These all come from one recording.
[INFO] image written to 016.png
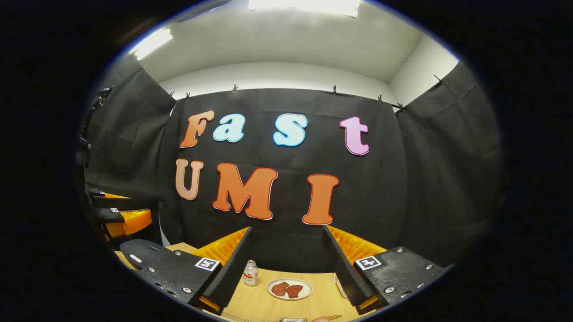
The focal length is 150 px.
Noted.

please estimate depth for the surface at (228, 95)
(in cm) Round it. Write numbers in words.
Ninety-three centimetres.
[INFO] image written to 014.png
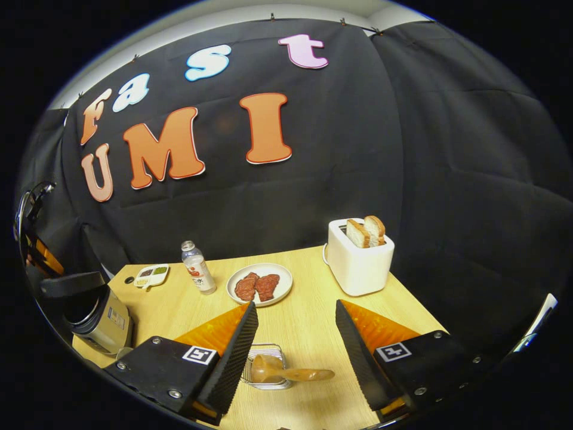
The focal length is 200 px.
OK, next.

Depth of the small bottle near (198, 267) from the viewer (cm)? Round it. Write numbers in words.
Forty-eight centimetres.
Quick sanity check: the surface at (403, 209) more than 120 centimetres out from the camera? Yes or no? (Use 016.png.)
No.
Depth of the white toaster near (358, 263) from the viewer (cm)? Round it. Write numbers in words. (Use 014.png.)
Thirty-eight centimetres.
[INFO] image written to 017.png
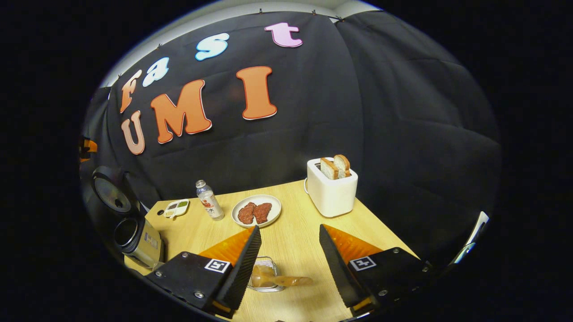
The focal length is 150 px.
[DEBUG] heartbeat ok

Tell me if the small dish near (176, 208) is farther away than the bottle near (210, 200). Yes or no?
Yes.
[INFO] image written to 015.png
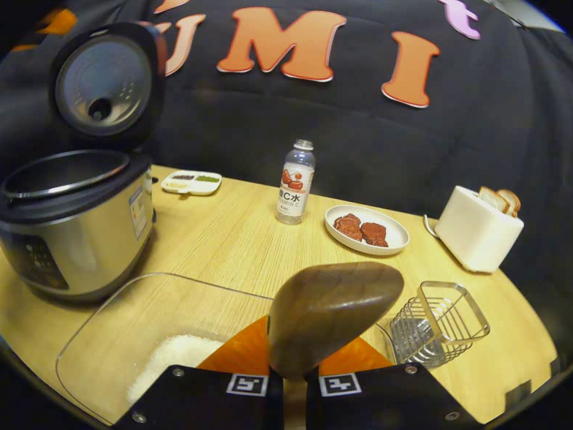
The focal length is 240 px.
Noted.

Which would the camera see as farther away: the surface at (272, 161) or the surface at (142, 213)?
The surface at (272, 161).
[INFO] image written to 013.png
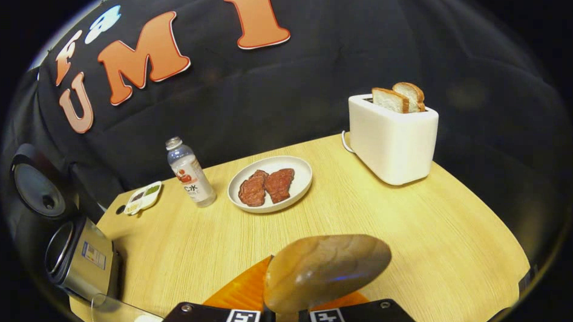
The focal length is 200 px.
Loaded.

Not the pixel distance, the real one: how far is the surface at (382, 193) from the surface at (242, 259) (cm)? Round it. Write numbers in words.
Twenty-eight centimetres.
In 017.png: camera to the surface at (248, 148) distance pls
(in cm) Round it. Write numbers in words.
Sixty-six centimetres.
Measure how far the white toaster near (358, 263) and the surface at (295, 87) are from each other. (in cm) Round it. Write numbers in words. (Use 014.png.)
Sixty-eight centimetres.
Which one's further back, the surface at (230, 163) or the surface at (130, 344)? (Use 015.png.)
The surface at (230, 163).
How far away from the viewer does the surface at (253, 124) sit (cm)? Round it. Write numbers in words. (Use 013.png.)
Sixty centimetres.
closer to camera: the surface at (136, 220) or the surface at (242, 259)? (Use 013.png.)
The surface at (242, 259).
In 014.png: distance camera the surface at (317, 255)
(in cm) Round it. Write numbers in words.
Sixty-six centimetres.
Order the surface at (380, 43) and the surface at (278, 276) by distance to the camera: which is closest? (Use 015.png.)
The surface at (278, 276).
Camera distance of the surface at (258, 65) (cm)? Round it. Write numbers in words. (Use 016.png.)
One hundred ninety-two centimetres.
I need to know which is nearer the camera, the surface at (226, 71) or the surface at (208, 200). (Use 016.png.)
The surface at (208, 200).
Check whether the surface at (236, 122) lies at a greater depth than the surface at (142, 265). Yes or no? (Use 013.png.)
Yes.
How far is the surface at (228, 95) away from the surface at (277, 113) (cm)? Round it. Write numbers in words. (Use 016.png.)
Forty-seven centimetres.
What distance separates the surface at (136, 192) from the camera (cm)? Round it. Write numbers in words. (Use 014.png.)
Sixty-one centimetres.
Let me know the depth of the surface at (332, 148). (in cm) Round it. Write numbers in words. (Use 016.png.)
Seventy-seven centimetres.
